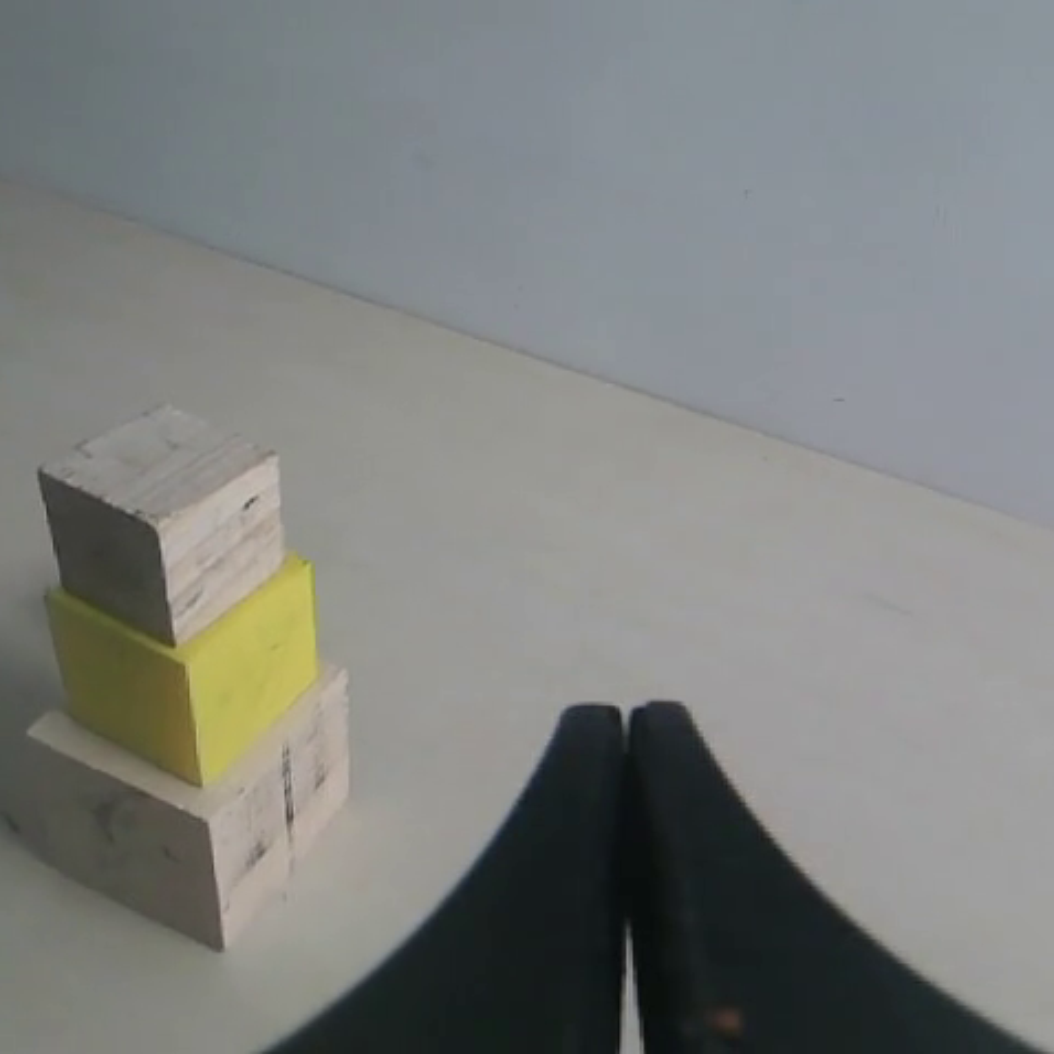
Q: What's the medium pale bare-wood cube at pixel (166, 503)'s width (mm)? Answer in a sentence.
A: The breadth of the medium pale bare-wood cube at pixel (166, 503) is about 75mm.
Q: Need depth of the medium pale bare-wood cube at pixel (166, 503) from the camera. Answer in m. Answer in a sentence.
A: Relative to the camera, the medium pale bare-wood cube at pixel (166, 503) sits at a depth of 0.322m.
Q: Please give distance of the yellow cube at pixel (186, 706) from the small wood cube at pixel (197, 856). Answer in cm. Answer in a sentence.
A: The straight-line distance between the yellow cube at pixel (186, 706) and the small wood cube at pixel (197, 856) is 6.4cm.
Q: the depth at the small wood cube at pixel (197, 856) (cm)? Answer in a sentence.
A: The range from the camera to the small wood cube at pixel (197, 856) is 37.7cm.
